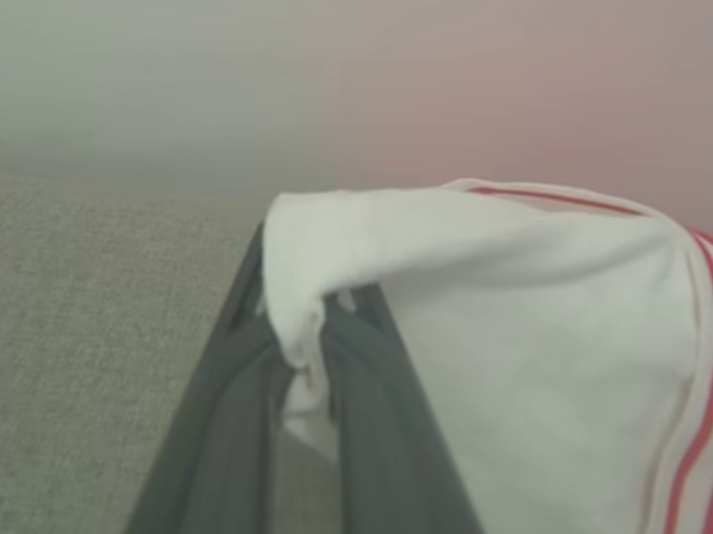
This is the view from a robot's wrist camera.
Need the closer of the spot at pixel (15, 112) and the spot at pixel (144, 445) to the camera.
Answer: The spot at pixel (144, 445)
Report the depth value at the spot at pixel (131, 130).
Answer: About 40.8 centimeters
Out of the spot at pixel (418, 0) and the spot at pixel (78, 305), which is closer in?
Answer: The spot at pixel (78, 305)
